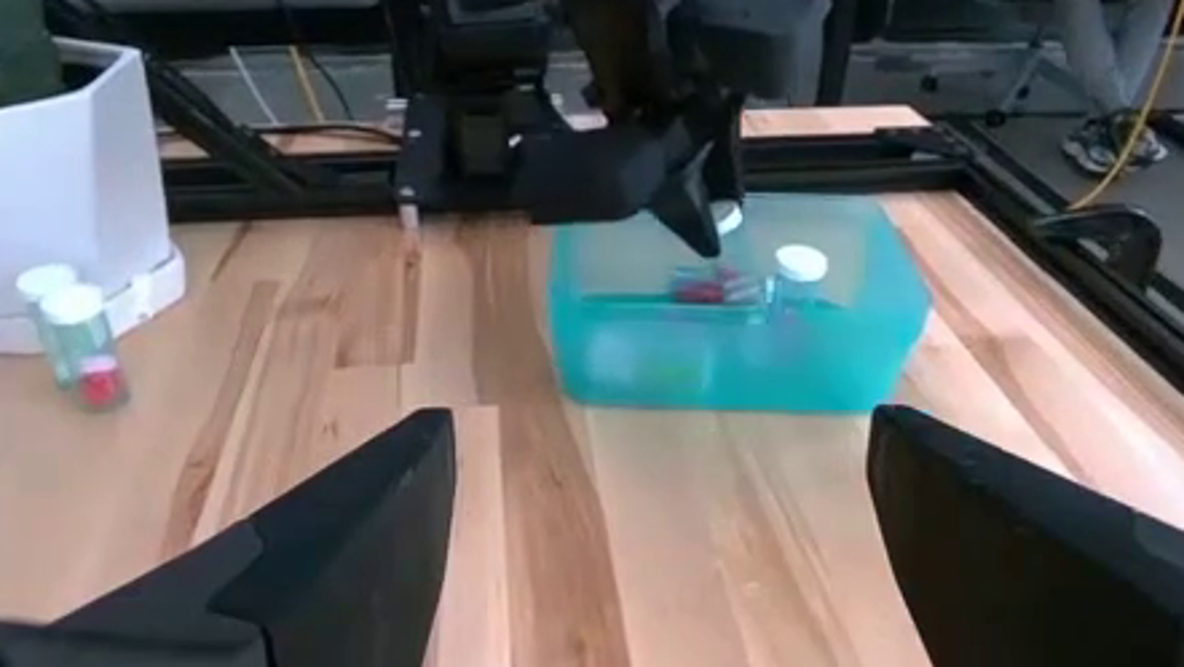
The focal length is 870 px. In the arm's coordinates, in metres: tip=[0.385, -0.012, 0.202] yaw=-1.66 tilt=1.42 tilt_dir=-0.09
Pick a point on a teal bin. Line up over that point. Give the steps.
Teal bin: pixel (802, 354)
Going straight down, the gripper lands: below the picture
Gap right in the picture ≈ 0.093 m
Gap up in the picture ≈ 0.261 m
Picture right, in the arm's axes = (cos(yaw), sin(yaw)) = (cos(-1.66), sin(-1.66)) = (-0.089, -0.996)
Picture up, in the arm's axes = (-sin(yaw), cos(yaw)) = (0.996, -0.089)
Move = gap right × picture right + gap up × picture up = 0.093 × (-0.089, -0.996) + 0.261 × (0.996, -0.089) = (0.252, -0.116) m
Goal = tip + move = (0.385, -0.012) + (0.252, -0.116) = (0.637, -0.128) m
Distance to move = √(0.252² + (-0.116)²) = 0.277 m
Lined up before moving (within 0.02 m)? 0.277 ≥ 0.02, so no
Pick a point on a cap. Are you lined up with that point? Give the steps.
Cap: pixel (802, 263)
Going straight down, the gripper lands: below the picture
Gap right in the picture ≈ 0.097 m
Gap up in the picture ≈ 0.302 m
Picture right, in the arm's axes = (cos(yaw), sin(yaw)) = (cos(-1.66), sin(-1.66)) = (-0.089, -0.996)
Picture up, in the arm's axes = (-sin(yaw), cos(yaw)) = (0.996, -0.089)
Move = gap right × picture right + gap up × picture up = 0.097 × (-0.089, -0.996) + 0.302 × (0.996, -0.089) = (0.292, -0.123) m
Goal = tip + move = (0.385, -0.012) + (0.292, -0.123) = (0.677, -0.135) m
Distance to move = √(0.292² + (-0.123)²) = 0.317 m
Lined up (within 0.02 m)? 0.317 ≥ 0.02, so no
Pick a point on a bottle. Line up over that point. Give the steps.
Bottle: pixel (70, 306)
Going straight down, the gripper lands: below the picture
Gap right in the picture ≈ -0.250 m
Gap up in the picture ≈ 0.257 m
Picture right, in the arm's axes = (cos(yaw), sin(yaw)) = (cos(-1.66), sin(-1.66)) = (-0.089, -0.996)
Picture up, in the arm's axes = (-sin(yaw), cos(yaw)) = (0.996, -0.089)
Move = gap right × picture right + gap up × picture up = -0.250 × (-0.089, -0.996) + 0.257 × (0.996, -0.089) = (0.278, 0.226) m
Goal = tip + move = (0.385, -0.012) + (0.278, 0.226) = (0.663, 0.214) m
Distance to move = √(0.278² + 0.226²) = 0.358 m
Lined up before moving (within 0.02 m)? 0.358 ≥ 0.02, so no
